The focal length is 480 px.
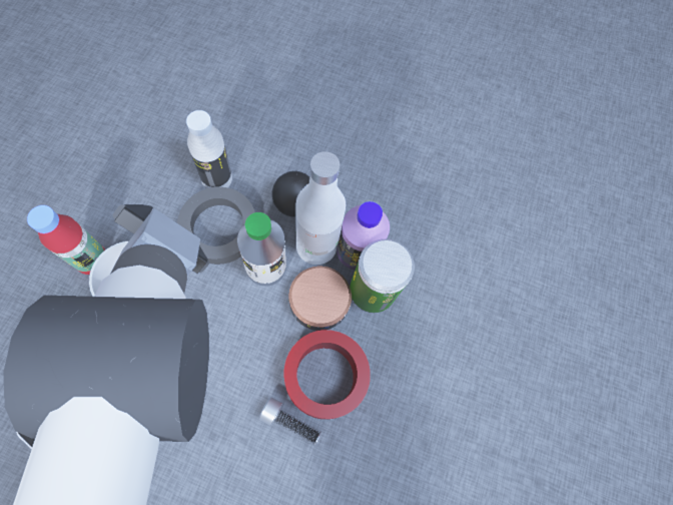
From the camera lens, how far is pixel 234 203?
69.4cm

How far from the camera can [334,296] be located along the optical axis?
2.122ft

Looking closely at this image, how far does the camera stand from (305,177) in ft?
2.222

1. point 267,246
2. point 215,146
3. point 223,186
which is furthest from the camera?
point 223,186

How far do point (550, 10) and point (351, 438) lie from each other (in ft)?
2.700

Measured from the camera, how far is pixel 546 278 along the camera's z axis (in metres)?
0.718

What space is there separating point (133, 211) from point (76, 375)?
0.219 meters

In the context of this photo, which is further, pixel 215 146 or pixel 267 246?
pixel 215 146

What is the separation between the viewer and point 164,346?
256mm

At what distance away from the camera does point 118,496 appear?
0.779 ft

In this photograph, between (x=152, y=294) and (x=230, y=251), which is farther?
(x=230, y=251)

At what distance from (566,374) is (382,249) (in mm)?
318

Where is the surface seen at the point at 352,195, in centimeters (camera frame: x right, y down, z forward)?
(2.3, -8.7, 74.0)

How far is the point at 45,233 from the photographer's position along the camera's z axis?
1.795ft

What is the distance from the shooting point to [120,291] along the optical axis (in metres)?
0.307

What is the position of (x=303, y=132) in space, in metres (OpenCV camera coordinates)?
(-0.054, -0.194, 0.773)

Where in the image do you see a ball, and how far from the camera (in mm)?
(288, 191), 664 mm

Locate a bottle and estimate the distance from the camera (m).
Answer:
[361, 231], 0.601 m

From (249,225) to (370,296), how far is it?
17.6 cm
